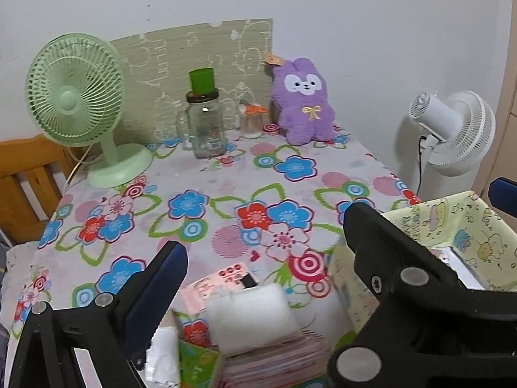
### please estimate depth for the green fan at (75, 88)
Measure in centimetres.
31.3

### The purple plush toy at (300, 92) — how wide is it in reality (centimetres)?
11.5

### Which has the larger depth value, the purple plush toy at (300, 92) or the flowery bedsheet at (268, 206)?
purple plush toy

